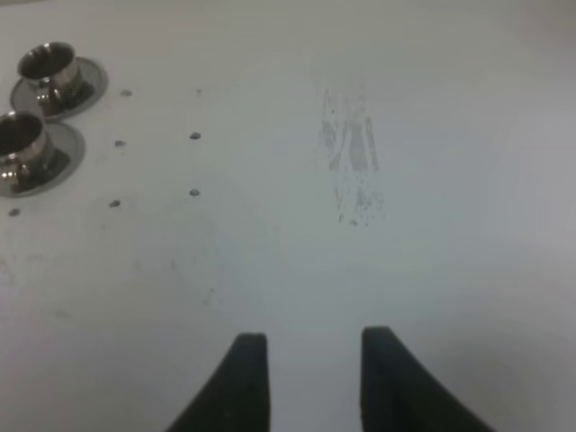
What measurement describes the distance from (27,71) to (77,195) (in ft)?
0.516

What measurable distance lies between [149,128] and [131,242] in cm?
14.0

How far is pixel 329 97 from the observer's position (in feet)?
1.796

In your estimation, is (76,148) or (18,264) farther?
(76,148)

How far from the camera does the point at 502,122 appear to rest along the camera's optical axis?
0.502 m

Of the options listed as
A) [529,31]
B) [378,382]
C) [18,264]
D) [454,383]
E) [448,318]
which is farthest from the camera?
[529,31]

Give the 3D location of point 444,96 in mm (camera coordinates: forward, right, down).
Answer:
(530, 154, -120)

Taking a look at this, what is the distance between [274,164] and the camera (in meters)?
0.500

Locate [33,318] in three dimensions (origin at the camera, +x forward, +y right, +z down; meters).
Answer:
(0.424, -0.195, 0.076)

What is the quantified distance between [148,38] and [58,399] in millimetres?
425

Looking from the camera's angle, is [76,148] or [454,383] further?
[76,148]

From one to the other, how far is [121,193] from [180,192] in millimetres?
55

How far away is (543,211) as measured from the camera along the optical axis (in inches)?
17.25

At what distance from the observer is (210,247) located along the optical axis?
1.474ft

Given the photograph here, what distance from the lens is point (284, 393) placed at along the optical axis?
1.211 ft

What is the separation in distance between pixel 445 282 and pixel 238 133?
0.798ft

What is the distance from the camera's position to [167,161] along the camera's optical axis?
20.25 inches

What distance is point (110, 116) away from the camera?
56.1 centimetres

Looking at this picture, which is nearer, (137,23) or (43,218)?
(43,218)

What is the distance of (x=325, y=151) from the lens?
50.3 cm

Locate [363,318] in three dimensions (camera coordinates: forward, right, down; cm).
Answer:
(39.8, 5.7, 7.2)

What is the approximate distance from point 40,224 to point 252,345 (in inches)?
16.88

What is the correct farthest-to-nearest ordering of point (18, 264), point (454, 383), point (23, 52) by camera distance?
point (23, 52) → point (18, 264) → point (454, 383)
